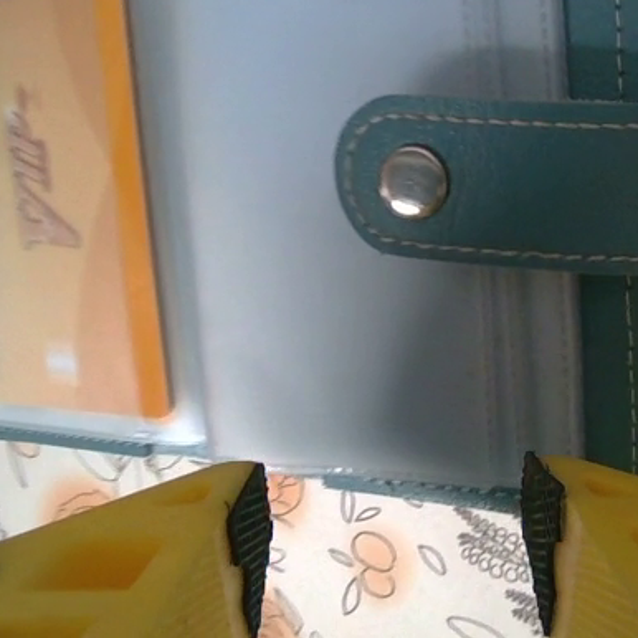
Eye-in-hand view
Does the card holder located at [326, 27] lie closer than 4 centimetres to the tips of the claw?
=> No
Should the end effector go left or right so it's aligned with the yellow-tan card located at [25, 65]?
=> Left
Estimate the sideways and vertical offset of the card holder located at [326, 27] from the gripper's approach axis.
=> Left by 1.1 centimetres and up by 6.0 centimetres
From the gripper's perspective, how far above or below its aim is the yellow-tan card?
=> Up by 5.0 centimetres
